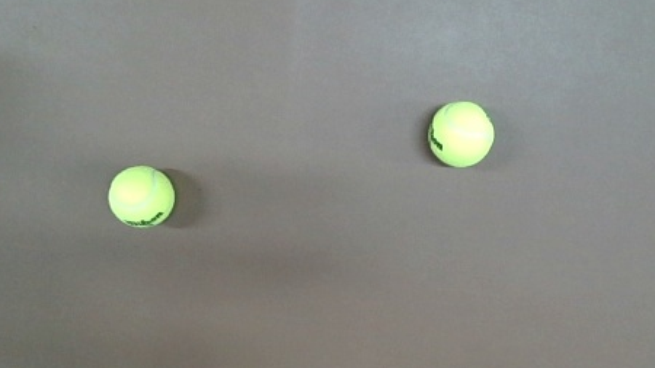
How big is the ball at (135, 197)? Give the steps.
Actual size ≈ 6.7 cm
Edges: (108, 197), (173, 197)
Size in the image = 173 - 108 = 65 px
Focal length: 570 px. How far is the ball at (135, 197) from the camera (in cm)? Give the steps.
Depth = focal length · actual size / size in the image = 570 · 6.7 / 65 = 58.8 cm
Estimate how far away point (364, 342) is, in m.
0.693
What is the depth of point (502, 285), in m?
0.671
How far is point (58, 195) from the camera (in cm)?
65.8
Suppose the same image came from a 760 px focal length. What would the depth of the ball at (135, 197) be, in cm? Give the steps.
Depth = focal length · actual size / size in the image = 760 · 6.7 / 65 = 78.3 cm
